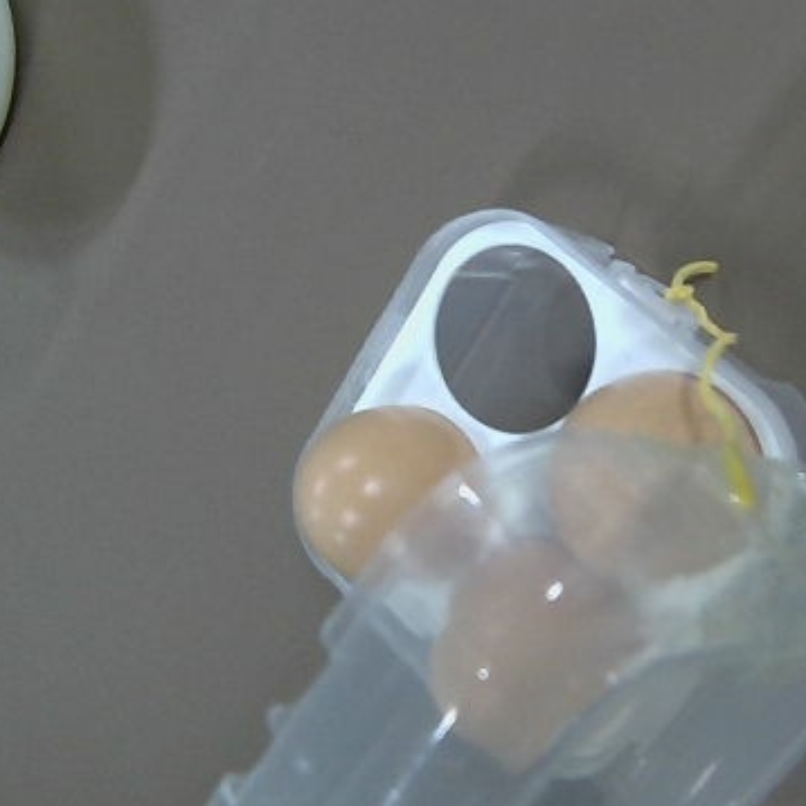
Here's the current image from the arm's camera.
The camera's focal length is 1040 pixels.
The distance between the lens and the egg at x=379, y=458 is 21.9 centimetres.
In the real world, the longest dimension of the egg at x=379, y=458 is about 3.9 centimetres.
